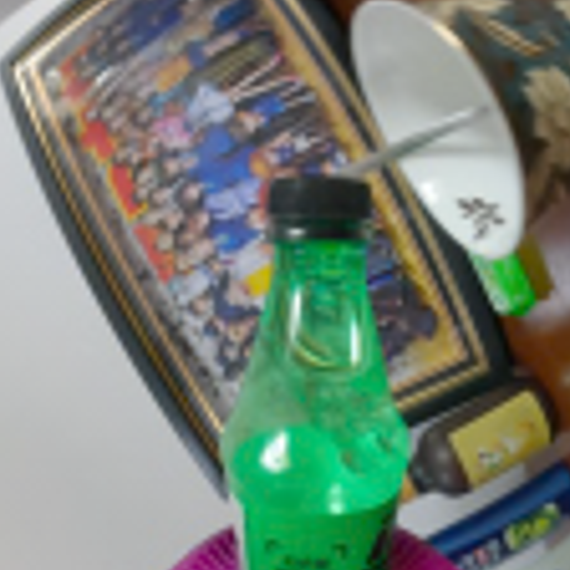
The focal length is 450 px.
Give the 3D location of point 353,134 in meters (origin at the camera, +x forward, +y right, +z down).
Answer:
(0.395, 0.061, -0.141)

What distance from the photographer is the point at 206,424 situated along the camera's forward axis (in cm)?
46.3

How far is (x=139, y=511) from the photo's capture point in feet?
1.776

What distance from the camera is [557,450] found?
36.9 centimetres

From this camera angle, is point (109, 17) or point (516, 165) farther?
point (109, 17)

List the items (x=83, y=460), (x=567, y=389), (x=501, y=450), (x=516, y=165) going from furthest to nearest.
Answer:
1. (x=83, y=460)
2. (x=501, y=450)
3. (x=567, y=389)
4. (x=516, y=165)

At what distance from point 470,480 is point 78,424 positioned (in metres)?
0.483

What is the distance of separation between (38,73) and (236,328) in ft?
1.320

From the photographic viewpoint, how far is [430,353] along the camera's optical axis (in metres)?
0.421

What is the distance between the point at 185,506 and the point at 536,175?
58.0 centimetres

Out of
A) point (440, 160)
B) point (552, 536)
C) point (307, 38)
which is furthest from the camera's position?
point (552, 536)

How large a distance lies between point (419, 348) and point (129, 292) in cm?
30.5

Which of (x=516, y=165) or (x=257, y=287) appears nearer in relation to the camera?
(x=516, y=165)

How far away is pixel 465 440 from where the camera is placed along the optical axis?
1.130 feet

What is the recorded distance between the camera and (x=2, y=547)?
1.849ft

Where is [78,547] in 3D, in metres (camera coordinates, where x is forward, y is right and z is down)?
(0.554, -0.335, 0.394)

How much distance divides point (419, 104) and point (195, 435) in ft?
1.323

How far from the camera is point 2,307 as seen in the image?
0.517m

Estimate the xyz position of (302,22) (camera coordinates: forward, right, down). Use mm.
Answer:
(374, 13, -255)

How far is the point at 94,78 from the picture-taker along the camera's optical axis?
1.413 ft

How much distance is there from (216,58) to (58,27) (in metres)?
0.221

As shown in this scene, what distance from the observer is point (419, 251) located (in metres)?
0.404
